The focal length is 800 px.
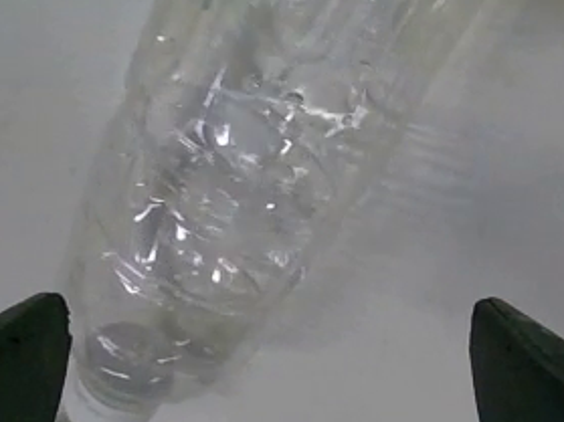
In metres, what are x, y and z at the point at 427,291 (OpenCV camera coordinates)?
(0.043, 0.024, 0.232)

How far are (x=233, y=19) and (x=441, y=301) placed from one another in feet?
0.330

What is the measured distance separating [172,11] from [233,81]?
0.026 m

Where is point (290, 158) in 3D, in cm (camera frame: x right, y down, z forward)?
(0.2, -1.5, 23.1)

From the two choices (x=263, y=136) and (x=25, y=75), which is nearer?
(x=263, y=136)

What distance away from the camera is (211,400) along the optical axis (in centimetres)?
28.9

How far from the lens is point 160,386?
11.67 inches

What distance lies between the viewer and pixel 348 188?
0.228 metres

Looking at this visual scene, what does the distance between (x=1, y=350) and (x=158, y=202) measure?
5.64 inches

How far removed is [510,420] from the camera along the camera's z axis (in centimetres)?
11.9

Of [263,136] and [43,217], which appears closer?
[263,136]

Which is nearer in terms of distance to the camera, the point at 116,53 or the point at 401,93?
the point at 401,93

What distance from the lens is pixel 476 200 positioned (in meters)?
0.214

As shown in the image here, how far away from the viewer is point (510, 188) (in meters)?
0.208

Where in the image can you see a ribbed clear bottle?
(259, 118)

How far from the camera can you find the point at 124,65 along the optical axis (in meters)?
0.241

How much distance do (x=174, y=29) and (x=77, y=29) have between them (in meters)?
0.035

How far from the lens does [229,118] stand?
0.768 ft
